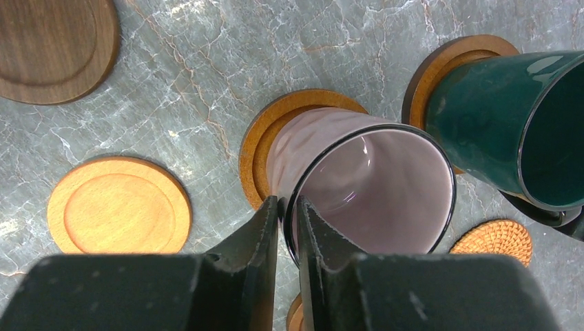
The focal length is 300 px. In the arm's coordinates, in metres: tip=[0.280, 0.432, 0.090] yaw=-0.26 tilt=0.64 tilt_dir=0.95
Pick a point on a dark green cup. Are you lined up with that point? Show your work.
Dark green cup: at (505, 109)
Going straight down, the gripper lands at: (272, 176)
Error right in the image ≈ 0.121 m
Error up in the image ≈ 0.043 m
Image right, in the arm's axes = (cos(yaw), sin(yaw)) = (cos(-0.26), sin(-0.26)) = (0.966, -0.257)
Image up, in the arm's axes = (-sin(yaw), cos(yaw)) = (0.257, 0.966)
Move = error right × image right + error up × image up = 0.121 × (0.966, -0.257) + 0.043 × (0.257, 0.966) = (0.128, 0.010) m
Goal = tip + move = (0.280, 0.432) + (0.128, 0.010) = (0.408, 0.442) m
Length of the move = √(0.128² + 0.010²) = 0.128 m
Lined up (within 0.02 m)? 0.128 ≥ 0.02, so no
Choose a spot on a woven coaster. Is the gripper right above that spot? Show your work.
Woven coaster: at (499, 237)
Going straight down, the gripper lands at: (272, 176)
Error right in the image ≈ 0.234 m
Error up in the image ≈ -0.093 m
Image right, in the arm's axes = (cos(yaw), sin(yaw)) = (cos(-0.26), sin(-0.26)) = (0.966, -0.257)
Image up, in the arm's axes = (-sin(yaw), cos(yaw)) = (0.257, 0.966)
Move = error right × image right + error up × image up = 0.234 × (0.966, -0.257) + (-0.093) × (0.257, 0.966) = (0.202, -0.150) m
Goal = tip + move = (0.280, 0.432) + (0.202, -0.150) = (0.482, 0.282) m
Length of the move = √(0.202² + (-0.150)²) = 0.252 m
Lined up (within 0.02 m)? 0.252 ≥ 0.02, so no
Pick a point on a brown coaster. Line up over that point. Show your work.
Brown coaster: at (305, 100)
Going straight down, the gripper lands at: (272, 176)
Error right in the image ≈ 0.027 m
Error up in the image ≈ 0.045 m
Image right, in the arm's axes = (cos(yaw), sin(yaw)) = (cos(-0.26), sin(-0.26)) = (0.966, -0.257)
Image up, in the arm's axes = (-sin(yaw), cos(yaw)) = (0.257, 0.966)
Move = error right × image right + error up × image up = 0.027 × (0.966, -0.257) + 0.045 × (0.257, 0.966) = (0.038, 0.037) m
Goal = tip + move = (0.280, 0.432) + (0.038, 0.037) = (0.318, 0.469) m
Length of the move = √(0.038² + 0.037²) = 0.053 m
Lined up before the move (within 0.02 m)? 0.053 ≥ 0.02, so no
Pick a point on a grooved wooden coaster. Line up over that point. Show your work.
Grooved wooden coaster: at (465, 49)
Going straight down, the gripper lands at: (272, 176)
Error right in the image ≈ 0.149 m
Error up in the image ≈ 0.079 m
Image right, in the arm's axes = (cos(yaw), sin(yaw)) = (cos(-0.26), sin(-0.26)) = (0.966, -0.257)
Image up, in the arm's axes = (-sin(yaw), cos(yaw)) = (0.257, 0.966)
Move = error right × image right + error up × image up = 0.149 × (0.966, -0.257) + 0.079 × (0.257, 0.966) = (0.164, 0.038) m
Goal = tip + move = (0.280, 0.432) + (0.164, 0.038) = (0.444, 0.470) m
Length of the move = √(0.164² + 0.038²) = 0.168 m
Lined up before the move (within 0.02 m)? 0.168 ≥ 0.02, so no
